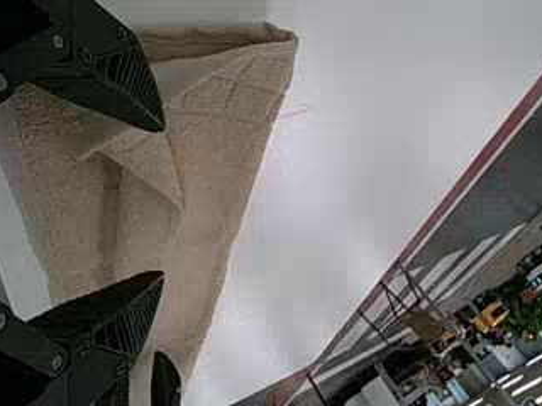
How distant is point (422, 327) from the towel at (217, 170) in meters? No need to be exact. Format: JSON Answer: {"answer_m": 3.8}
How far away from the viewer does point (422, 327) sit in meters? No need to be exact. Format: JSON Answer: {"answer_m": 3.6}
What is the distance between the camera and the towel at (217, 170) in meters? No need to be exact. Format: JSON Answer: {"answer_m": 0.3}
